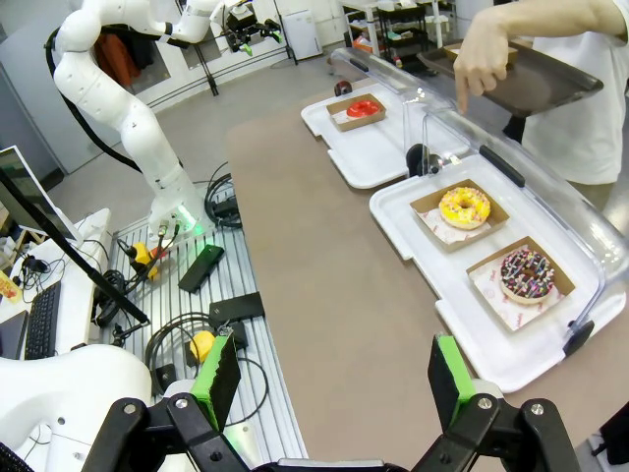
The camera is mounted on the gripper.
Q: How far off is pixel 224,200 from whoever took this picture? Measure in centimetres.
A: 108.8 centimeters
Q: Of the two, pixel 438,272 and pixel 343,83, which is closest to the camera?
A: pixel 438,272
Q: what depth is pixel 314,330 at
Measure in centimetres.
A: 56.9 centimeters
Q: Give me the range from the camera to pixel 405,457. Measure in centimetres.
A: 40.2 centimeters
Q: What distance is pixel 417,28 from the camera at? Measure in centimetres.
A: 278.1 centimeters
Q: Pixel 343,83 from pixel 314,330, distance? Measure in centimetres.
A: 77.8 centimeters
